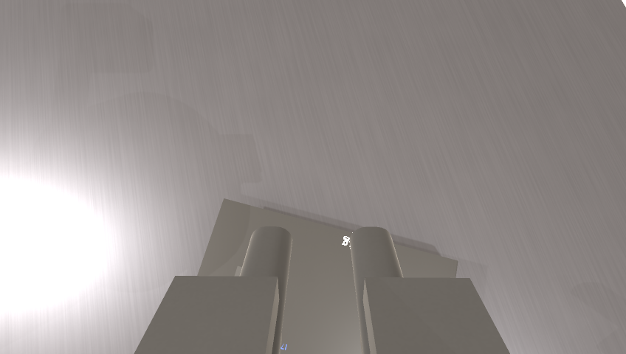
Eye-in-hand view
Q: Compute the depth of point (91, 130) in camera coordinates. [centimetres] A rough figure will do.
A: I'd estimate 25 cm.
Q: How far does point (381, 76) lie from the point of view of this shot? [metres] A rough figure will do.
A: I'd estimate 0.26 m.
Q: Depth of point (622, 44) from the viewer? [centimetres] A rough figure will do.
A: Roughly 28 cm.
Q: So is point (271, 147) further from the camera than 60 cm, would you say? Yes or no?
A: no
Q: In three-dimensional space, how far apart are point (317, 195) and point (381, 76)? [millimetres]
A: It's about 106 mm.
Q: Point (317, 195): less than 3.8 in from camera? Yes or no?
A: no
